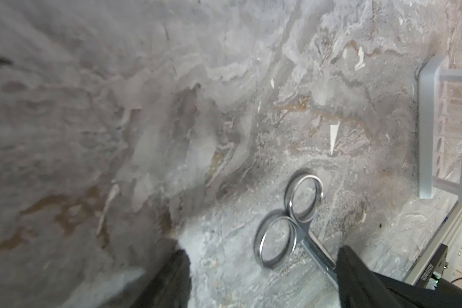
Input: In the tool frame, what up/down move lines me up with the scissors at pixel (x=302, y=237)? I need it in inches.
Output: down by 1.5
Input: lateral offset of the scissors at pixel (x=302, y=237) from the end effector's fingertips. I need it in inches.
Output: right by 1.0
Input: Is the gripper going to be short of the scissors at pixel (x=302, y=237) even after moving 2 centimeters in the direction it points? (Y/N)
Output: Y.
